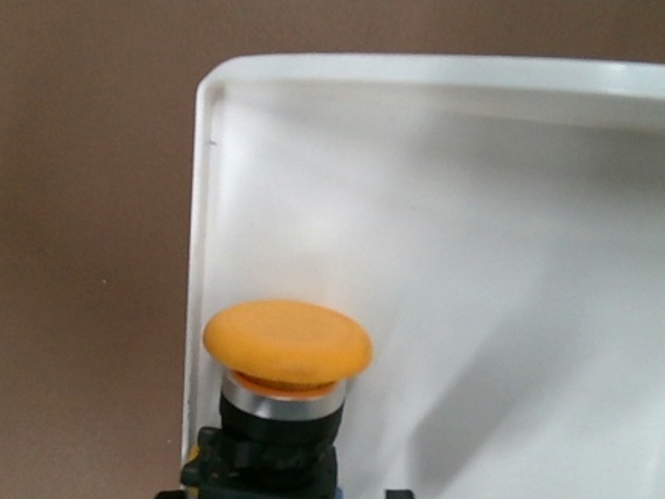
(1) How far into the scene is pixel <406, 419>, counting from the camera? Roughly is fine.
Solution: The camera sees pixel <406, 419> at a depth of 162 millimeters.
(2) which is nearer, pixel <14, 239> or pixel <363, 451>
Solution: Of pixel <14, 239> and pixel <363, 451>, the lower depth value goes to pixel <363, 451>.
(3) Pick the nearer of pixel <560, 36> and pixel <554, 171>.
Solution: Comparing pixel <560, 36> with pixel <554, 171>, the nearer to the camera is pixel <554, 171>.
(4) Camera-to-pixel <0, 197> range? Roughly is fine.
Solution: In this image, the depth of pixel <0, 197> is roughly 363 millimeters.
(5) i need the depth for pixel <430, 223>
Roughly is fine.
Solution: The camera is separated from pixel <430, 223> by 150 millimeters.
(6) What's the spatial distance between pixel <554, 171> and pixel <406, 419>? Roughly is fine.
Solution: Pixel <554, 171> and pixel <406, 419> sit about 75 millimeters from each other.
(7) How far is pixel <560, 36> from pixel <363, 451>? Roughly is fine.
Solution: The vector from pixel <560, 36> to pixel <363, 451> has a length of 278 millimeters.
